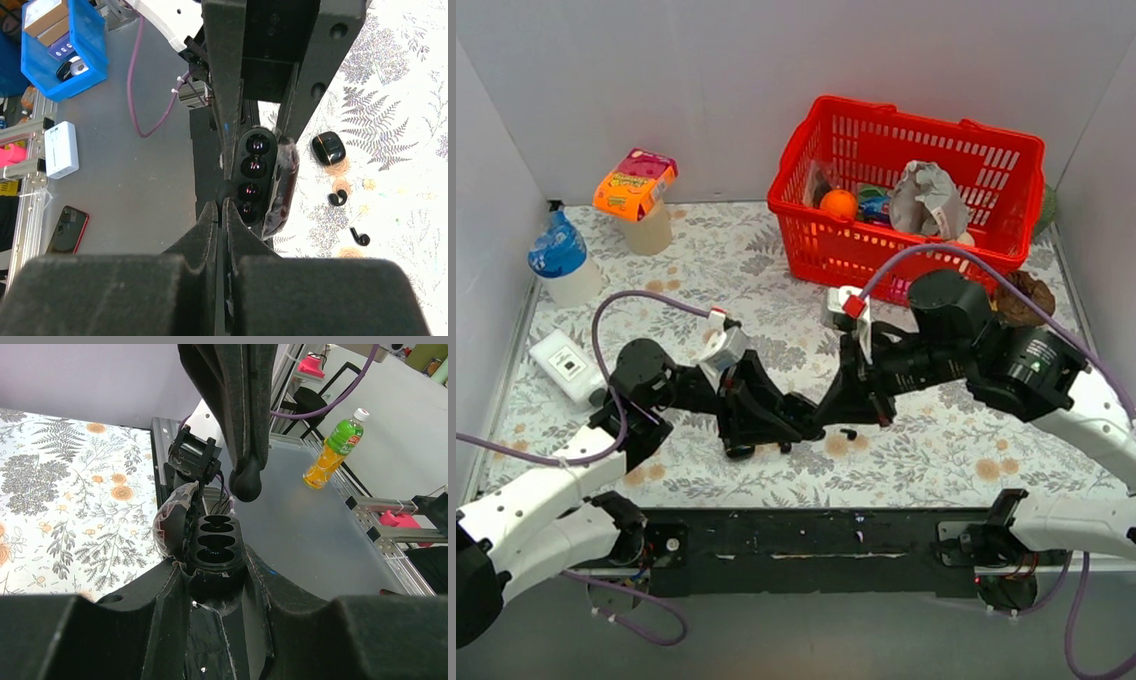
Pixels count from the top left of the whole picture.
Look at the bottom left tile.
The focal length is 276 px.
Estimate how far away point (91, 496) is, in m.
0.490
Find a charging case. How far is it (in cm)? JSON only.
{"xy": [213, 539], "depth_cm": 12.1}
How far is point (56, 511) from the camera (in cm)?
44.5
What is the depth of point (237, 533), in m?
0.127
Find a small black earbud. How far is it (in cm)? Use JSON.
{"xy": [246, 481], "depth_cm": 12.4}
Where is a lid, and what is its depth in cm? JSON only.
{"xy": [173, 522], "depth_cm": 10.0}
